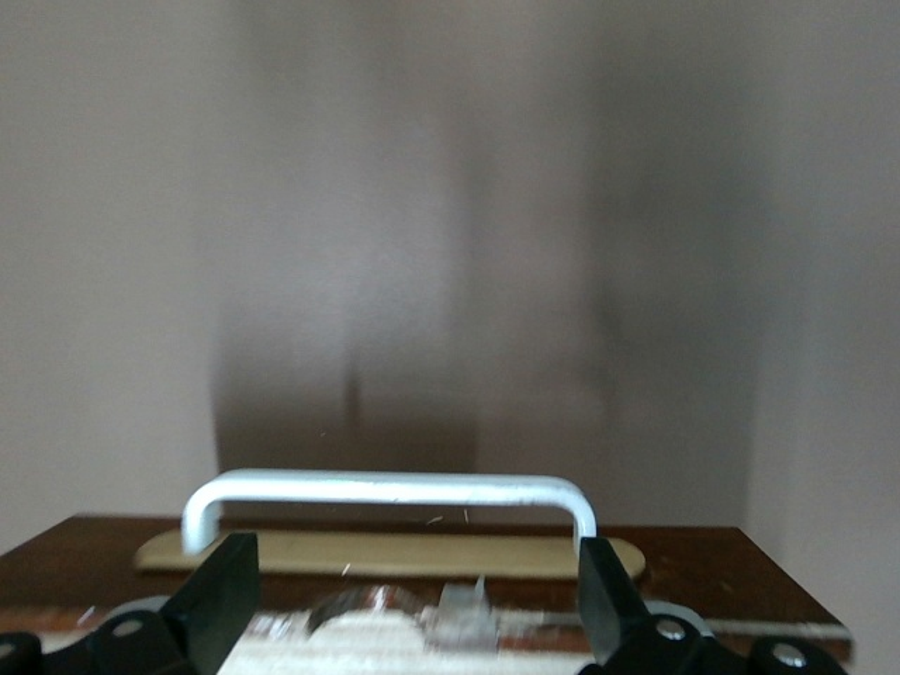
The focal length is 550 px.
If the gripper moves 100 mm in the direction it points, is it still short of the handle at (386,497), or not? No
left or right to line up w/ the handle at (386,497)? left
